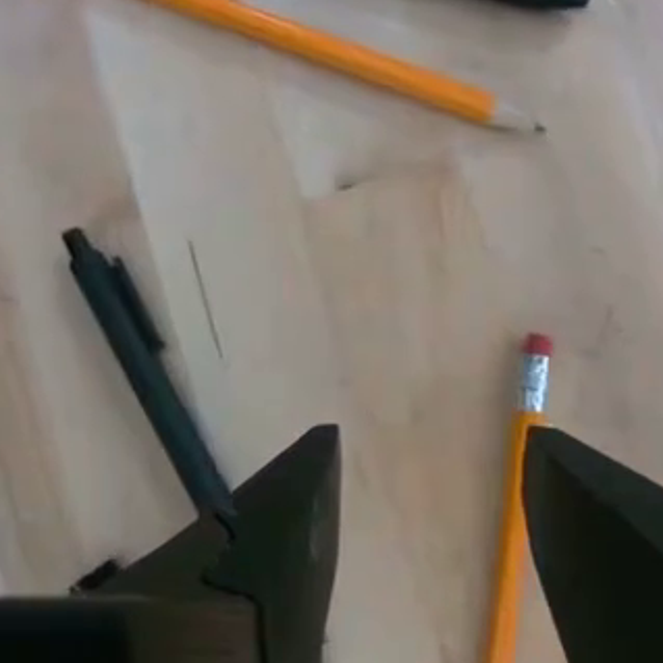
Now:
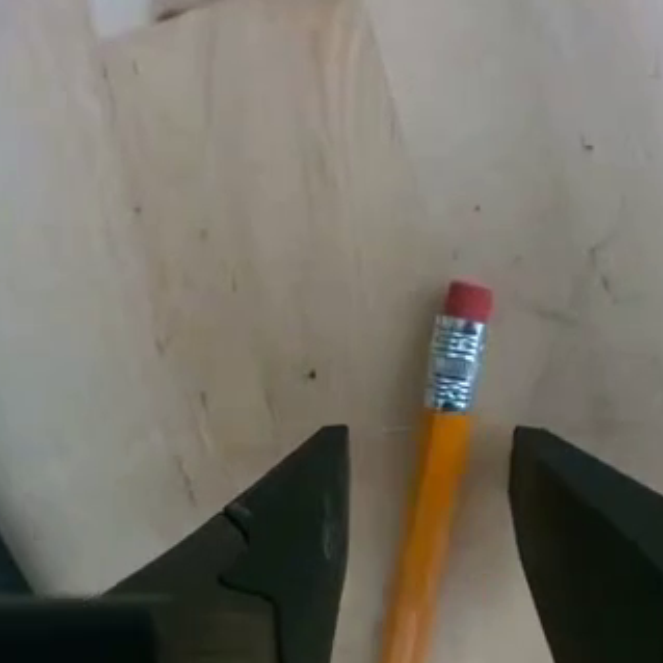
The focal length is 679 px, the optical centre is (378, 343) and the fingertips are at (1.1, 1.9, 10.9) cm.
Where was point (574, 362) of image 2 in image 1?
[603, 379]
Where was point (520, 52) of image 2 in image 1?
[558, 199]
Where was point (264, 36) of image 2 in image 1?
[405, 196]
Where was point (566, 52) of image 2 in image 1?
[584, 198]
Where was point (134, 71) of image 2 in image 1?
[325, 220]
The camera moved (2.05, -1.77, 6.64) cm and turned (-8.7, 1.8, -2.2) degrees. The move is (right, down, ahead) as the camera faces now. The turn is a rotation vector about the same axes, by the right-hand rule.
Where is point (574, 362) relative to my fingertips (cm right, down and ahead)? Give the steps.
Match in image 1: (603, 379)
Lens distortion: small
Corrected for the turn = (603, 379) rotated by (8.7, -1.8, 2.2) degrees = (581, 284)
Disparity in y = 284 - 362 = -78 px
Pixels from centre = 284 - 343 = -59 px
Depth = (focal length × move down - pixels from centre × move ahead) / disparity = (679 × (-1.77) - (-59) × 6.64) / (-78) = (-1201.83 - (-391.76)) / (-78) = -810.07 / (-78) = 10.4 cm
Right of the camera = (x - centre x) × depth / focal length = (574 - 378) × 10.4 / 679 = 3.0 cm
Down from the camera = (y - centre y) × depth / focal length = (362 - 343) × 10.4 / 679 = 0.3 cm
Offset = (right, down, depth) - fingertips = (3.0, 0.3, 10.4) - (1.1, 1.9, 10.9) = (1.9, -1.6, -0.5) cm
Between the fingers? maybe
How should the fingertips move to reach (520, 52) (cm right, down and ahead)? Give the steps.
Match in image 1: (558, 199)
Lens distortion: small
Corrected for the turn = (558, 199) rotated by (8.7, -1.8, 2.2) degrees = (550, 96)
Disparity in y = 96 - 52 = 44 px
Pixels from centre = 96 - 343 = -247 px
Depth = (focal length × move down - pixels from centre × move ahead) / disparity = (679 × (-1.77) - (-247) × 6.64) / 44 = (-1201.83 - (-1640.08)) / 44 = 438.25 / 44 = 10.0 cm
Right of the camera = (x - centre x) × depth / focal length = (520 - 378) × 10.0 / 679 = 2.1 cm
Down from the camera = (y - centre y) × depth / focal length = (52 - 343) × 10.0 / 679 = -4.3 cm
Offset = (right, down, depth) - fingertips = (2.1, -4.3, 10.0) - (1.1, 1.9, 10.9) = (1.0, -6.2, -0.9) cm
Between the fingers? no
